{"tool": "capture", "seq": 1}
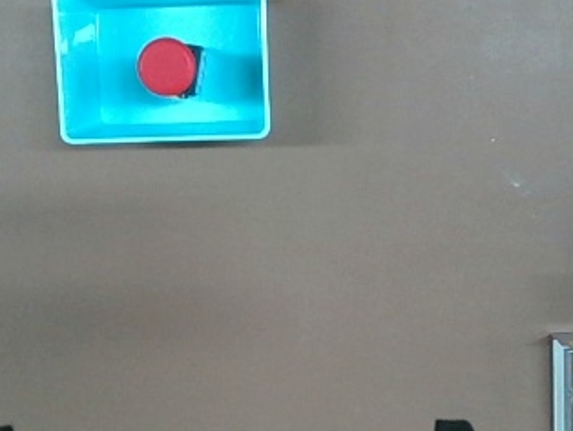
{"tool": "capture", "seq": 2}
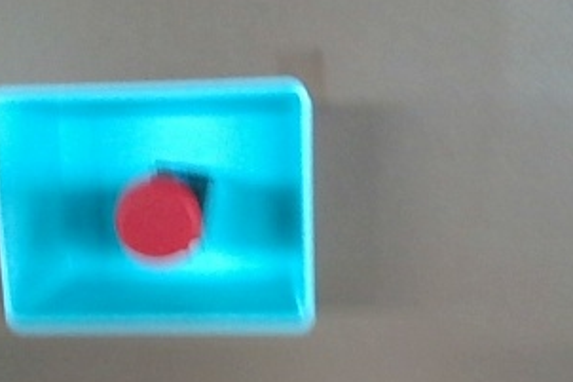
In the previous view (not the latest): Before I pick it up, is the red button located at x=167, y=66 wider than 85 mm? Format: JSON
{"result": false}
